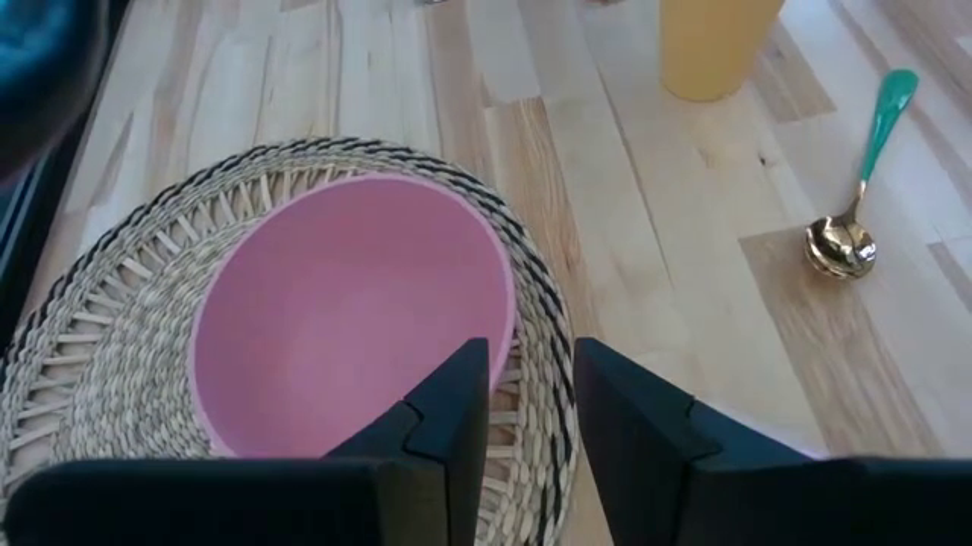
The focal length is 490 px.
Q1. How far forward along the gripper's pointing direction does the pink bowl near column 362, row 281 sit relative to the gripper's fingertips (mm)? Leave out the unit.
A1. 166

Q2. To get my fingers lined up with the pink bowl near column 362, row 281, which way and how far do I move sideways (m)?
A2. 0.083 left

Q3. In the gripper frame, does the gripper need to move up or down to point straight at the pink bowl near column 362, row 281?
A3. down

